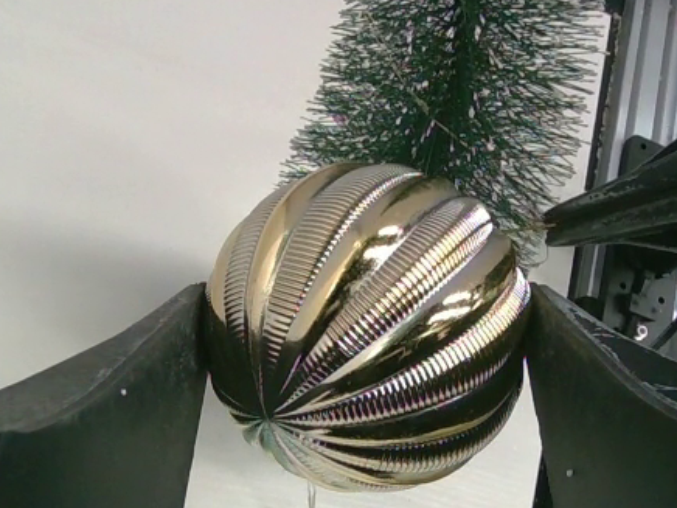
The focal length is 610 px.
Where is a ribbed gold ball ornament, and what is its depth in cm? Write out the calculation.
Pixel: (367, 317)
Edges: (367, 165), (367, 490)
Apparent size = 490 − 165 = 325 px
Physical size ≈ 6.8 cm
Depth = focal length × physical size / apparent size = 610 × 6.8 / 325 = 12.8 cm
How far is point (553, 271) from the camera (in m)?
0.530
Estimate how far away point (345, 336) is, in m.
0.116
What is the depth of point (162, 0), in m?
0.484
